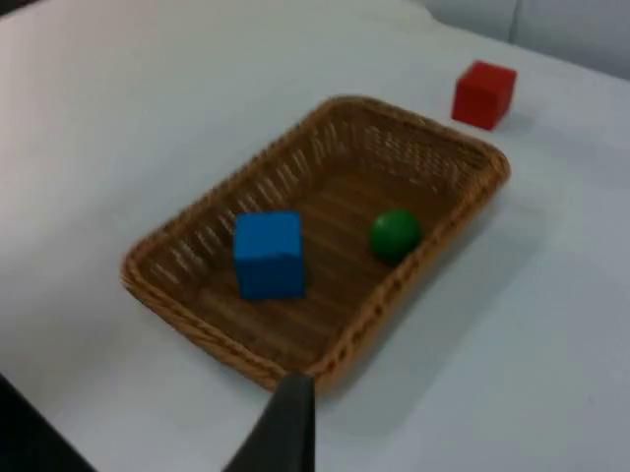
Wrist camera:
Question: With col = 1 - int(2 * x / width), which index would the basket at [423, 129] get, column 1 or column 0?
Answer: column 0

Question: Which of the blue cube at [268, 254] or the basket at [423, 129] would be the wrong answer to 'which is smaller in real life?'
Answer: the basket

